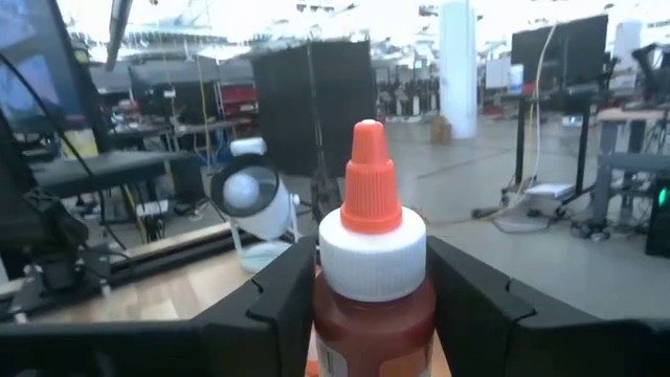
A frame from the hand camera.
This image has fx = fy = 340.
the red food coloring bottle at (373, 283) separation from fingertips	2.9 cm.
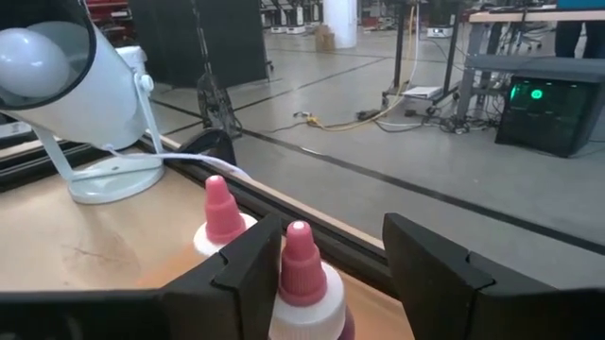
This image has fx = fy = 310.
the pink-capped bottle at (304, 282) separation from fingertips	2.4 cm.
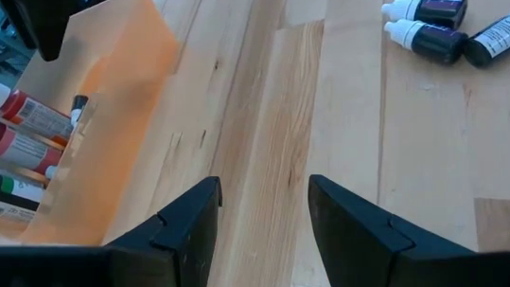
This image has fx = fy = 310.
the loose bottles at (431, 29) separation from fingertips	15.0 cm.
